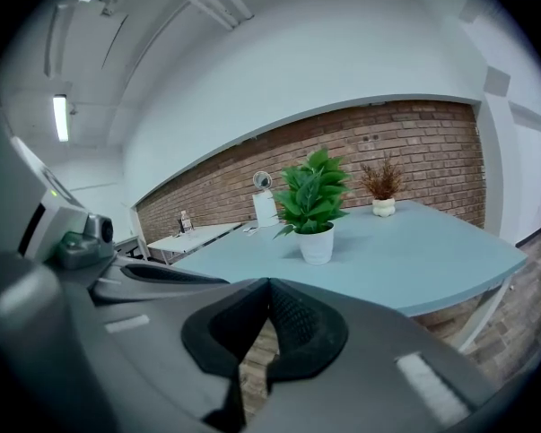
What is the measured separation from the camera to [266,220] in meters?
0.82

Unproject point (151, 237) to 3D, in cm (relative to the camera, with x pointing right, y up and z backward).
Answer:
(-255.0, -45.3, -233.0)

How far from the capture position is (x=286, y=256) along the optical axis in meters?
0.42

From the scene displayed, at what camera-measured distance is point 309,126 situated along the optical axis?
0.81m

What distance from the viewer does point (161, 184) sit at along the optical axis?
1.48 m

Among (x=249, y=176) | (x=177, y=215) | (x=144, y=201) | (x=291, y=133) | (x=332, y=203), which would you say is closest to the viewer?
(x=332, y=203)

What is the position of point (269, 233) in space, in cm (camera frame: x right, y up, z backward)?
(-0.4, -8.7, -68.9)

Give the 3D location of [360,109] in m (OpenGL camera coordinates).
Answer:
(0.589, 0.694, -0.649)

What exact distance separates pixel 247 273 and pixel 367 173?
2.200ft

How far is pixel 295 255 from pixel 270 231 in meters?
0.31

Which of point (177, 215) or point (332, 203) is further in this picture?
point (177, 215)

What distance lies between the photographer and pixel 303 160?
886 millimetres

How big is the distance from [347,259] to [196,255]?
23.88 inches

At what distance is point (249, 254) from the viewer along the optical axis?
0.50 metres

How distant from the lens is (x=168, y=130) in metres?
1.16

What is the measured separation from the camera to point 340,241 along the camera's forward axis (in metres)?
0.43

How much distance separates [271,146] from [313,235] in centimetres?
86.3

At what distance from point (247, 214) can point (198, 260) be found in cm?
68.7

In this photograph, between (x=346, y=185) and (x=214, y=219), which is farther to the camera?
(x=214, y=219)

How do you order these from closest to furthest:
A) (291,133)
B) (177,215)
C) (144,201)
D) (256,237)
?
(256,237)
(291,133)
(177,215)
(144,201)

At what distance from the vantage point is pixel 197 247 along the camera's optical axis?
2.628 feet

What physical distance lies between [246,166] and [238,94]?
57.2 centimetres

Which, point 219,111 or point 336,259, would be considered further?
point 219,111
